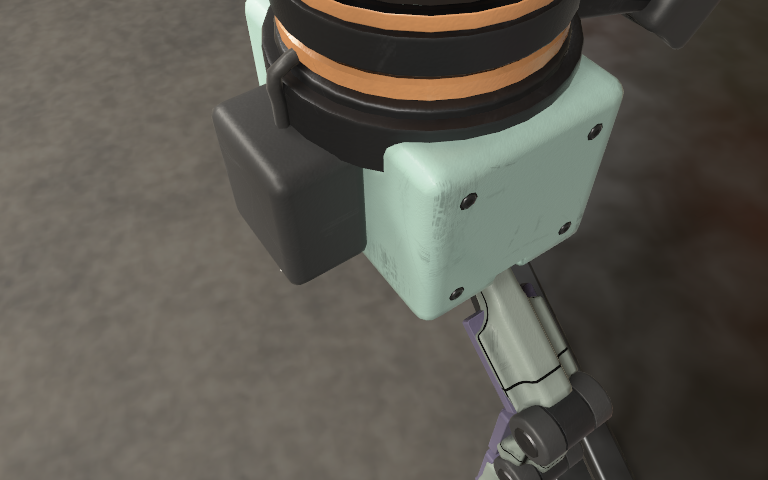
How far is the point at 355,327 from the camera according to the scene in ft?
5.210

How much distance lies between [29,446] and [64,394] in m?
0.125

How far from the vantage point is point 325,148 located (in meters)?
0.137

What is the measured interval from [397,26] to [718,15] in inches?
32.98

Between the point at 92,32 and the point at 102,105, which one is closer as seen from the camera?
the point at 102,105

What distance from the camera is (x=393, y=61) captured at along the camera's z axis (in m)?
0.116

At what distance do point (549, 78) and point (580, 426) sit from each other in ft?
0.294

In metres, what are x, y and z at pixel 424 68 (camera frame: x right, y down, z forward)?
(0.007, -0.030, 0.117)

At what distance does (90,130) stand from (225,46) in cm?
53.7

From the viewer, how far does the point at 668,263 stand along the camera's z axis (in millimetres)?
586

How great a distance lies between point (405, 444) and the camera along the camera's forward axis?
1412 mm

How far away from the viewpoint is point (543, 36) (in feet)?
0.396

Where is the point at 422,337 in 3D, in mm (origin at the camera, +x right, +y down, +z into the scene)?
(90, 229, 1568)

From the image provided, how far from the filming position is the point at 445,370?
4.969 ft

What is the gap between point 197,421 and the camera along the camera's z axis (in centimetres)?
145.3

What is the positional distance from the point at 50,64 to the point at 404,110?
8.035ft

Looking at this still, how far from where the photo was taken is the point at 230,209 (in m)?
1.823

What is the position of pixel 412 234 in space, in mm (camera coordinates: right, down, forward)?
(6, -1, 137)

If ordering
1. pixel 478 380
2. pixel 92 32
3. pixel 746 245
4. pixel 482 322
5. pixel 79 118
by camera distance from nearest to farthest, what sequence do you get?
1. pixel 482 322
2. pixel 746 245
3. pixel 478 380
4. pixel 79 118
5. pixel 92 32

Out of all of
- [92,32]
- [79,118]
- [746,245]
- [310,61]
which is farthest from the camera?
[92,32]

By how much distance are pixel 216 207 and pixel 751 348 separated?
4.946ft

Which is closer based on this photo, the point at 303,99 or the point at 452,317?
the point at 303,99

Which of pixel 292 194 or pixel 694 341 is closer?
pixel 292 194
